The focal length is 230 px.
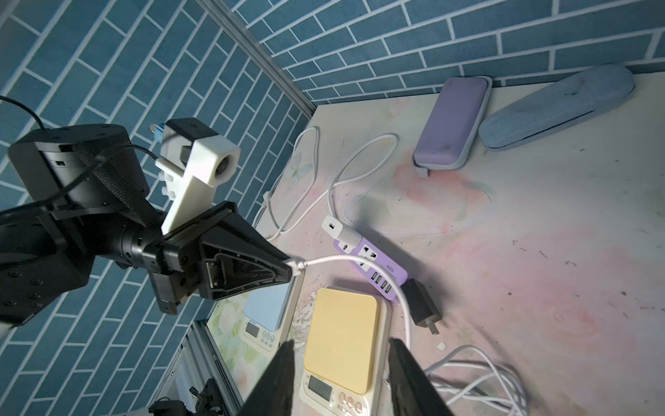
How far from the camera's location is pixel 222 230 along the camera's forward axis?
0.659 feet

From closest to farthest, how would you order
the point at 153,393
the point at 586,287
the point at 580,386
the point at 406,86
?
the point at 580,386 → the point at 586,287 → the point at 406,86 → the point at 153,393

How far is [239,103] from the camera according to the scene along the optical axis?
2.174 ft

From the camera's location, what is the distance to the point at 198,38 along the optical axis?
1.883ft

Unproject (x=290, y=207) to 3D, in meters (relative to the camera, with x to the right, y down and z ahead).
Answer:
(-0.122, -0.020, 0.633)

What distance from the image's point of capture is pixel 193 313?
70.3cm

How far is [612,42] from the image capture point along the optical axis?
0.290 m

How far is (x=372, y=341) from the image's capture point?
33.4 cm

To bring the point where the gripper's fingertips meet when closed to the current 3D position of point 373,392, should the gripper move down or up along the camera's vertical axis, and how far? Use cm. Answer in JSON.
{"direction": "down", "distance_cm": 17.8}

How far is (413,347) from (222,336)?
19.57 inches

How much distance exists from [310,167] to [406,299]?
431 millimetres

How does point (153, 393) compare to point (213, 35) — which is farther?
point (153, 393)

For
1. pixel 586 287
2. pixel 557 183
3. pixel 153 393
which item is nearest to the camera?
pixel 586 287

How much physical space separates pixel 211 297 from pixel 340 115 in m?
0.572

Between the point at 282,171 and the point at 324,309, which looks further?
the point at 282,171

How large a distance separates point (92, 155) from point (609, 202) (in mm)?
508

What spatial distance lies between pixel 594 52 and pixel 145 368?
3.645 ft

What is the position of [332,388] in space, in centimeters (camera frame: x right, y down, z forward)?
(-0.5, 25.2, 36.6)

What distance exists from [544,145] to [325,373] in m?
0.449

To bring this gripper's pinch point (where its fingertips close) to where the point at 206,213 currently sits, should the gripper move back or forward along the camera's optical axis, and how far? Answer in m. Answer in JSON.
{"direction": "forward", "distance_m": 0.113}

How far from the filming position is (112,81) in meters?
0.495

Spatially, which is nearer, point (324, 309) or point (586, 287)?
point (586, 287)

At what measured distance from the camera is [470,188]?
1.209 ft

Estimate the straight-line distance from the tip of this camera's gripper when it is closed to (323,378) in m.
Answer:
0.329

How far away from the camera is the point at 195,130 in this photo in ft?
0.573

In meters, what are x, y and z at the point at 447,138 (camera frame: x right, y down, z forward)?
(0.179, -0.116, 0.375)

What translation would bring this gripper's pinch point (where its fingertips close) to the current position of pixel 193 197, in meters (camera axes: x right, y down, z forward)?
(-0.114, -0.064, 0.091)
